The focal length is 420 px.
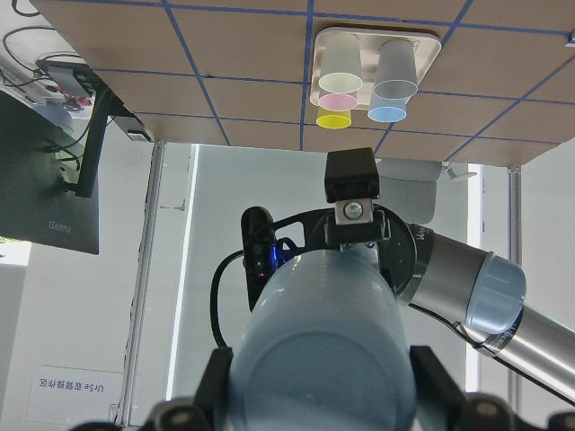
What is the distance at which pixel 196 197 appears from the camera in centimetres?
247.4

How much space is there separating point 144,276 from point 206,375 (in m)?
1.223

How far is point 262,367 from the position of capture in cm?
13.2

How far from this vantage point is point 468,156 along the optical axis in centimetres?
131.5

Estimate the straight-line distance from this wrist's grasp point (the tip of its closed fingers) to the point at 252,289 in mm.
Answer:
164

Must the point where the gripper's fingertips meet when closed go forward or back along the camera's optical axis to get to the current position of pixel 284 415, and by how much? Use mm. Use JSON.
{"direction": "back", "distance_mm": 30}

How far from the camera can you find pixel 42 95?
1.234 m

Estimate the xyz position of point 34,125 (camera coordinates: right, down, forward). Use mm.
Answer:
(-619, -220, 1012)

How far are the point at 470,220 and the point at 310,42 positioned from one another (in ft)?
6.363

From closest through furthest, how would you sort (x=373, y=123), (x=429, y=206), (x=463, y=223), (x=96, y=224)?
(x=373, y=123) → (x=96, y=224) → (x=429, y=206) → (x=463, y=223)

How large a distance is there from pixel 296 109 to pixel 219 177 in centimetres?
148.8

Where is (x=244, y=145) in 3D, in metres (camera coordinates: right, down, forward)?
(-0.147, -0.230, 1.378)

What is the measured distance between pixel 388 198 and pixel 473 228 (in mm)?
577

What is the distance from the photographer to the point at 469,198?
2414 millimetres

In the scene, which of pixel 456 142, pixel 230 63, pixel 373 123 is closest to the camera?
pixel 230 63

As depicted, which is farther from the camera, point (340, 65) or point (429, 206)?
point (429, 206)

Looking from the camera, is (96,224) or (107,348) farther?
(107,348)

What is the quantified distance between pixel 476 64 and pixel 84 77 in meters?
0.942

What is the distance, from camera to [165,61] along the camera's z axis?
34.46 inches

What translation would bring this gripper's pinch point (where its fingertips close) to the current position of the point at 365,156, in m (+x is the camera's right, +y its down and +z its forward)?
(0.027, -0.088, 0.056)

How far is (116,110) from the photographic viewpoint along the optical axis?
3.848 ft

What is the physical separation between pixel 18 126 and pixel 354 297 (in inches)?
41.59

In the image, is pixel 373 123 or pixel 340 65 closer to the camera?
pixel 340 65

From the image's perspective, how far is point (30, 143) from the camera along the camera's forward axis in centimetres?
99.2

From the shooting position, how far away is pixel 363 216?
21.6 cm

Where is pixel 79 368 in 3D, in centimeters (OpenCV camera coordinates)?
(-117.6, 85.9, 233.6)

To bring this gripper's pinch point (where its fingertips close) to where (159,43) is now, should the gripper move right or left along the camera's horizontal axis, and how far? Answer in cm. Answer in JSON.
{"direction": "left", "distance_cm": 26.3}
